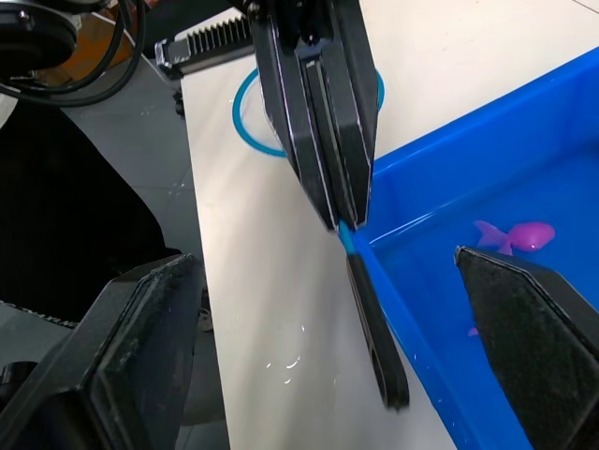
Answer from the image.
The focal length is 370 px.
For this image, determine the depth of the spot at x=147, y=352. 6.3 cm
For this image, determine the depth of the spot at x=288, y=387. 23.5 cm
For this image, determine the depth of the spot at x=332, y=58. 11.3 cm
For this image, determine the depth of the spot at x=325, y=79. 11.4 cm
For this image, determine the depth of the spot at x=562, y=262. 20.8 cm
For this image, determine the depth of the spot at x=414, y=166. 21.1 cm
